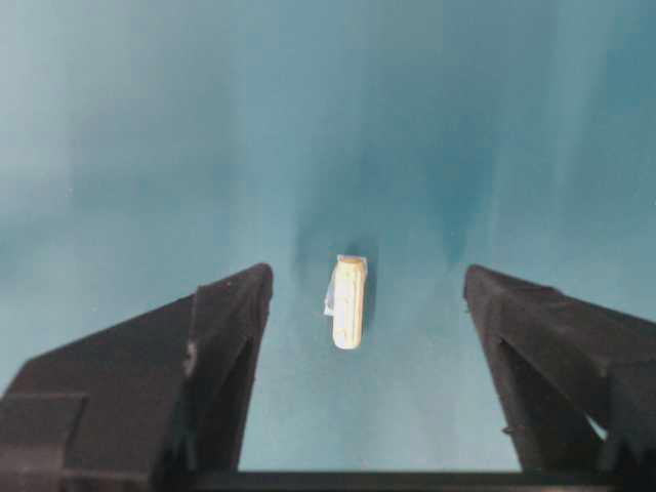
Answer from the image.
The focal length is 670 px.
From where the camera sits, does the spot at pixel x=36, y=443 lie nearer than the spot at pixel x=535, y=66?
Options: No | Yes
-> Yes
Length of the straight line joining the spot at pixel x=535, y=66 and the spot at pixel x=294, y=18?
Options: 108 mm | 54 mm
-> 54 mm
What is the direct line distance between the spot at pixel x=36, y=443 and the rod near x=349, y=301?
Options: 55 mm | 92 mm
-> 92 mm
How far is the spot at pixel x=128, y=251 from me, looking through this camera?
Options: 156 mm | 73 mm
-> 156 mm
